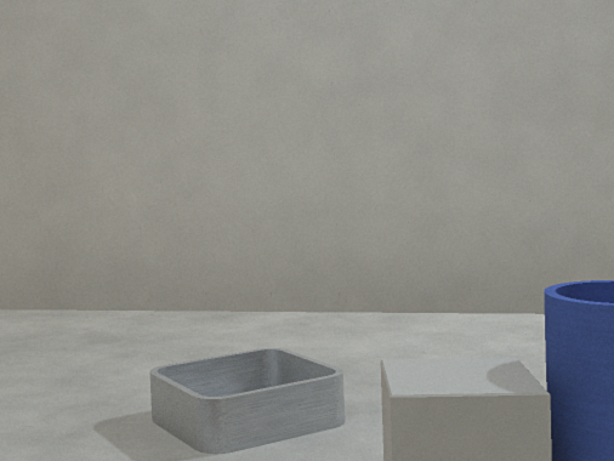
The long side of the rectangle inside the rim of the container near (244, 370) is 0.086 m.
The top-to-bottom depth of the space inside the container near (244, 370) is 0.025 m.
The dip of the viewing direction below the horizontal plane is 6°.
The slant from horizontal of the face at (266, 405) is 90°.
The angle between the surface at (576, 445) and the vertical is 1°.
